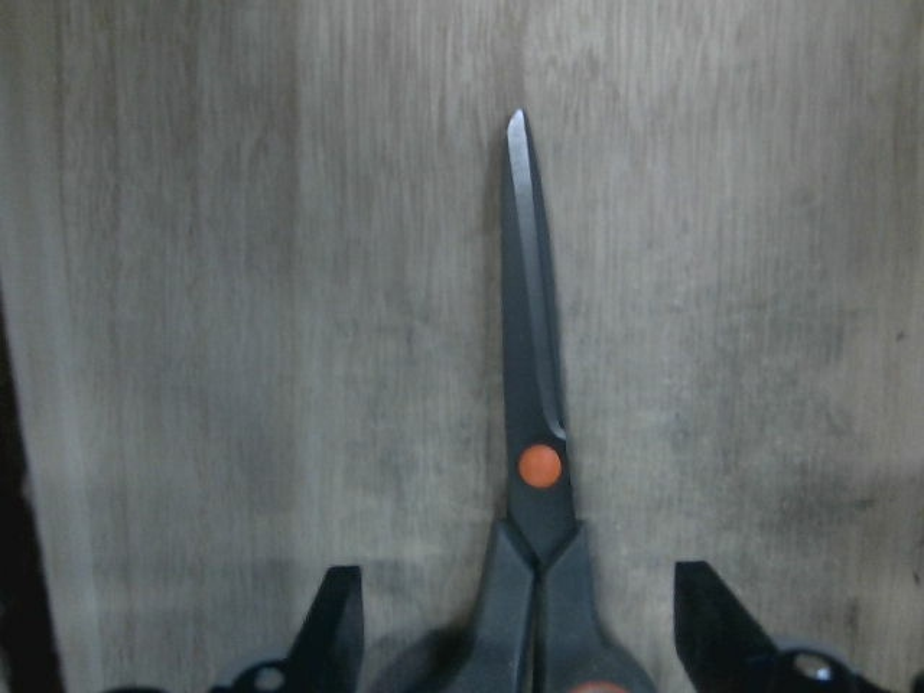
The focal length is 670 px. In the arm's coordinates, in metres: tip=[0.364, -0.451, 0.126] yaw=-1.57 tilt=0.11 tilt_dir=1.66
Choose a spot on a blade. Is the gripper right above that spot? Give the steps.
Blade: pixel (540, 508)
Spot straight below the gripper: (515, 586)
Offset right in the image ~ 0.007 m
Offset up in the image ~ 0.019 m
Image right, in the arm's axes = (cos(yaw), sin(yaw)) = (cos(-1.57), sin(-1.57)) = (0.001, -1.000)
Image up, in the arm's axes = (-sin(yaw), cos(yaw)) = (1.000, 0.001)
Move = offset right * image right + offset up * image up = 0.007 * (0.001, -1.000) + 0.019 * (1.000, 0.001) = (0.019, -0.007) m
Target = tip + move = (0.364, -0.451) + (0.019, -0.007) = (0.383, -0.458) m
Distance to move = sqrt(0.019**2 + (-0.007)**2) = 0.02025 m
Lined up (within 0.02 m)? 0.02025 >= 0.02, so no
